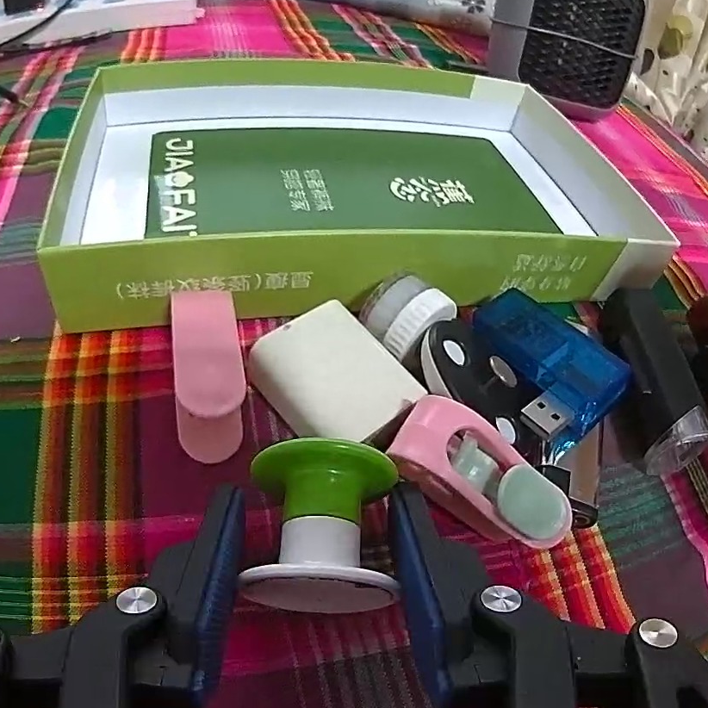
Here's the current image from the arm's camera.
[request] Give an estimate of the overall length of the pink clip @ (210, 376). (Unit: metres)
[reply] 0.048 m
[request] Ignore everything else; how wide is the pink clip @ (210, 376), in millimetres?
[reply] 17 mm
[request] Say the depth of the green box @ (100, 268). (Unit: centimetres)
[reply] 13.9 cm
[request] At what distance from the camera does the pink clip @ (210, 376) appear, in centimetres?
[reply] 12.9 cm
